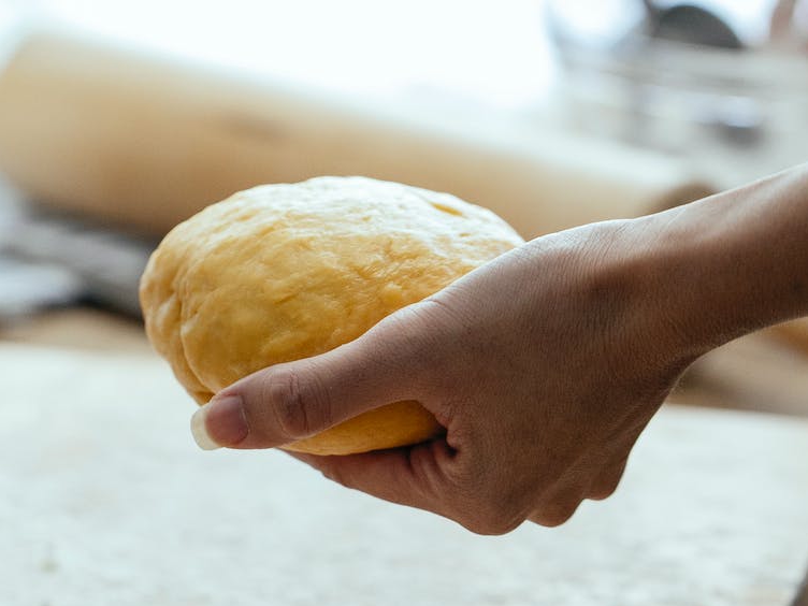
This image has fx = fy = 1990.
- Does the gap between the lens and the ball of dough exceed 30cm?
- Yes.
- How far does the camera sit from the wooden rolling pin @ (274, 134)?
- About 82cm.
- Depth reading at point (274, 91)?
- About 84cm.
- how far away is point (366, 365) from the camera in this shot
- About 44cm.
